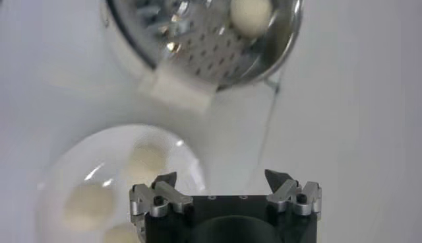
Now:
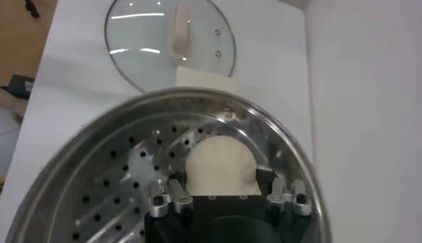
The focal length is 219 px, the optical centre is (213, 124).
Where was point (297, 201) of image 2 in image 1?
on the gripper
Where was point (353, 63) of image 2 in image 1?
out of view
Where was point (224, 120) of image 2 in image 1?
out of view
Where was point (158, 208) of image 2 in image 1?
on the gripper
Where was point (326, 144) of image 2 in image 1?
[302, 40]
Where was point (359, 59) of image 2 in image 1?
out of view
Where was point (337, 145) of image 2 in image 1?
[311, 40]
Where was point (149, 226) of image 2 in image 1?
on the gripper
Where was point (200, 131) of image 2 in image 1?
out of view
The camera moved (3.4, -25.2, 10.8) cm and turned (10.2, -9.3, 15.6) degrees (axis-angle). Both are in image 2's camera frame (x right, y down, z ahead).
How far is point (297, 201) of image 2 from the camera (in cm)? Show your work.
In image 1: it moves with the camera, so can't triangulate
Depth ≈ 15.4 cm
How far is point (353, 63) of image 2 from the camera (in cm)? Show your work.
In image 1: out of view, so can't triangulate
Depth ≈ 47.9 cm
